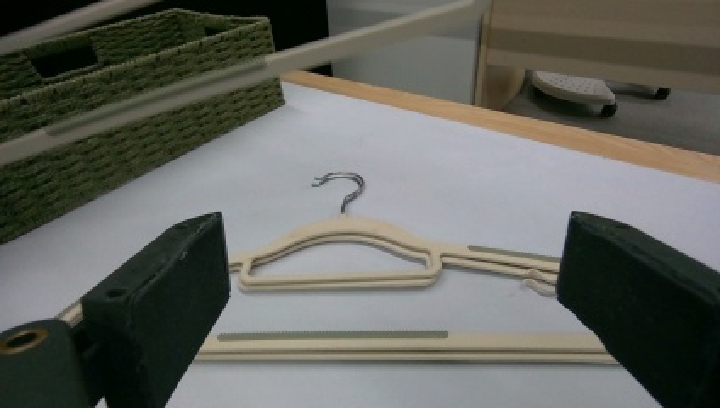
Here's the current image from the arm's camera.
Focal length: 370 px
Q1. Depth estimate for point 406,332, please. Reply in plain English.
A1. About 9.4 inches from the camera.

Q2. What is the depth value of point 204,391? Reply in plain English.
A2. Close to 8.8 inches.

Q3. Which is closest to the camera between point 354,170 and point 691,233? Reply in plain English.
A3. Point 691,233 is nearer.

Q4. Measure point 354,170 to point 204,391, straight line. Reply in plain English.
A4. It's about 9.9 inches.

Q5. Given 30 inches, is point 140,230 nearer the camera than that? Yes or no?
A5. Yes

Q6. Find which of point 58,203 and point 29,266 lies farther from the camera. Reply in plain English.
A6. My answer is point 58,203.

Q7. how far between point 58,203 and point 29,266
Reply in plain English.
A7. My estimate is 3.0 inches.

